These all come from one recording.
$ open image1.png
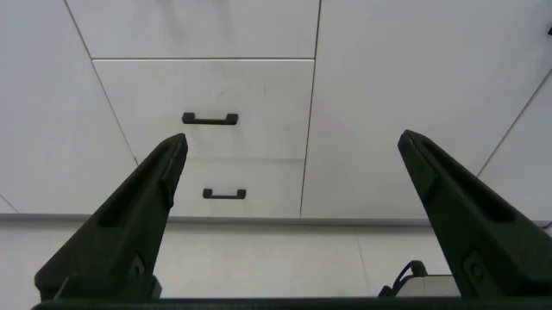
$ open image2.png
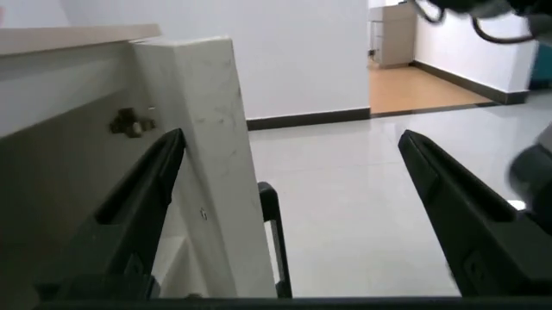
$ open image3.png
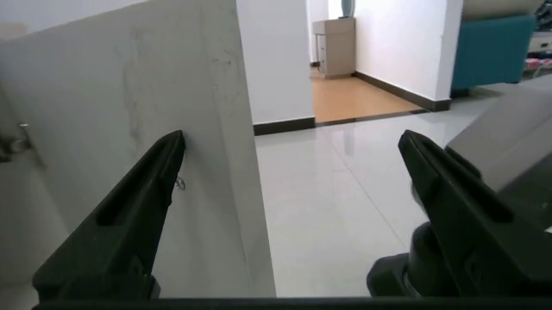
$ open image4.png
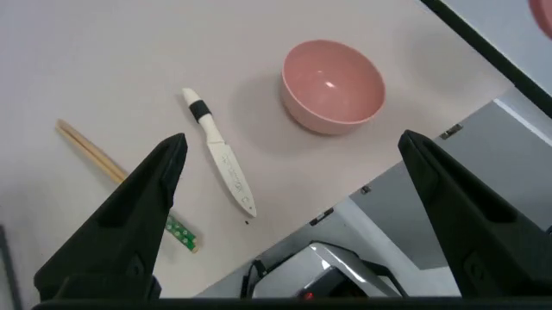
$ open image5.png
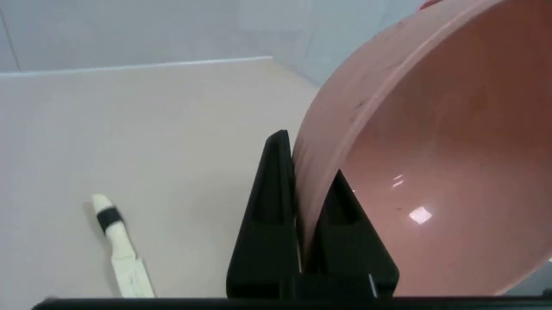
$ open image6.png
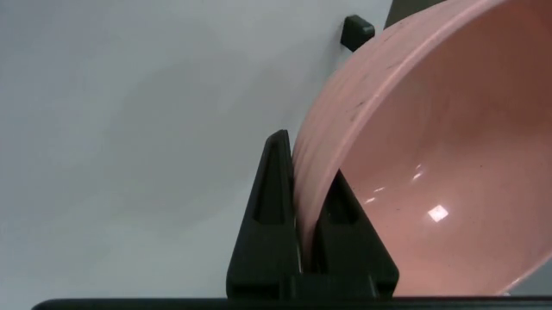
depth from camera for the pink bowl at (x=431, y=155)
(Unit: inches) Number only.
6.1

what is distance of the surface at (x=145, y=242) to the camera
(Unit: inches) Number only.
11.0

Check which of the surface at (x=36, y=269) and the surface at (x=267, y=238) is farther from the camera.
surface at (x=36, y=269)

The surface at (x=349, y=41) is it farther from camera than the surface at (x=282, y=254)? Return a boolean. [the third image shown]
true

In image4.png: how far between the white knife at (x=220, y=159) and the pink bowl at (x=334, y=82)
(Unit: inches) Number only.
8.8

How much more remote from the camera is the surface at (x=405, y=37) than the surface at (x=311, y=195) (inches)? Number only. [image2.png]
77.6

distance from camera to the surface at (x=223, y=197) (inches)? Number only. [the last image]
11.5

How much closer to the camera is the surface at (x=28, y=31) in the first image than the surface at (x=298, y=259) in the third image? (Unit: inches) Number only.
17.7

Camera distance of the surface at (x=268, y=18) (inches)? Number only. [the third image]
59.6

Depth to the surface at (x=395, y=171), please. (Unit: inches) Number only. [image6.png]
6.2

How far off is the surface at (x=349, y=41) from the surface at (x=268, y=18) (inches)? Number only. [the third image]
88.5

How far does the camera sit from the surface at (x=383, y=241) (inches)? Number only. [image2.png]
36.7

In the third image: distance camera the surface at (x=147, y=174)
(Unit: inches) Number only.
3.9

